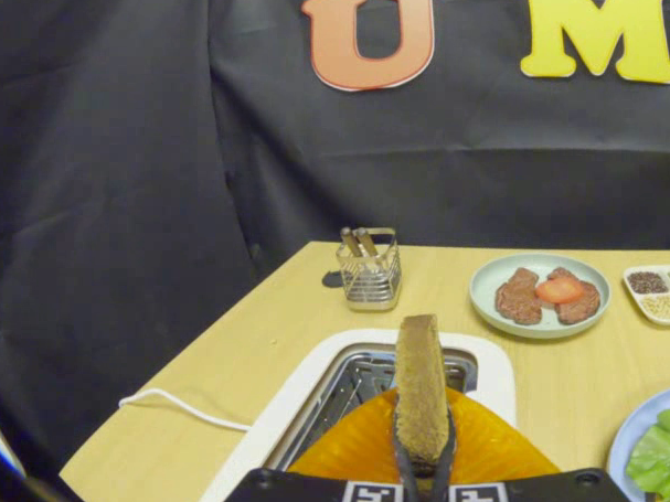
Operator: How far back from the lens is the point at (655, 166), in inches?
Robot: 19.5
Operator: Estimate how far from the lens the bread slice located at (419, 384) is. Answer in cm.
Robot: 10.9
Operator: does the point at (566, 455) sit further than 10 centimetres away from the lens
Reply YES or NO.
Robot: YES
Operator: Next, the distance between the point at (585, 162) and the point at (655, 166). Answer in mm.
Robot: 171
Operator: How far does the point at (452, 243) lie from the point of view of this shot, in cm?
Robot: 76.9
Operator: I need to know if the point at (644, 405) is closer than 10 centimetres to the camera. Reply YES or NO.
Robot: NO
